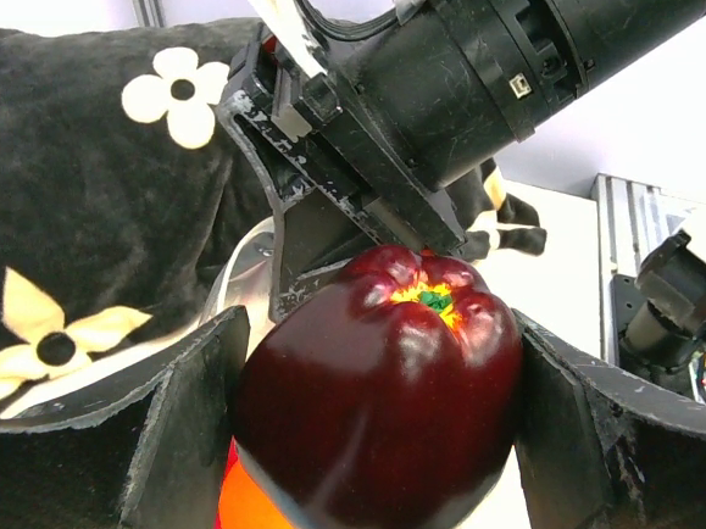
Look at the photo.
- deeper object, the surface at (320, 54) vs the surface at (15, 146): surface at (15, 146)
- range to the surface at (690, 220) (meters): 0.373
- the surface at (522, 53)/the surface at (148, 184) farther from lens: surface at (148, 184)
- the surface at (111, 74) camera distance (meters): 0.427
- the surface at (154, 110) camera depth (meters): 0.423
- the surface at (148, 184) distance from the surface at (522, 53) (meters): 0.366
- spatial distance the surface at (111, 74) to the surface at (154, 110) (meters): 0.051
